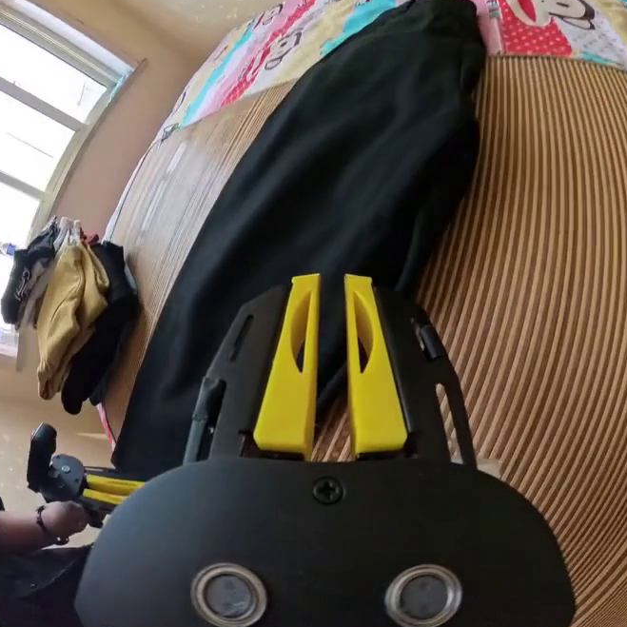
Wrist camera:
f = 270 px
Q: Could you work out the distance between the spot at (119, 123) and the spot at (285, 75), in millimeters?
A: It comes to 1382 mm.
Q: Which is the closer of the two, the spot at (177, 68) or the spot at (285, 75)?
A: The spot at (285, 75) is closest.
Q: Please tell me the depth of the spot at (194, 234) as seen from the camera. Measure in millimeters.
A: I'd estimate 440 mm.
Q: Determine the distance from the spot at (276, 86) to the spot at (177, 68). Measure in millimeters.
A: About 1474 mm apart.
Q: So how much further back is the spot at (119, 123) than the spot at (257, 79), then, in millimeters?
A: The spot at (119, 123) is farther by 556 mm.
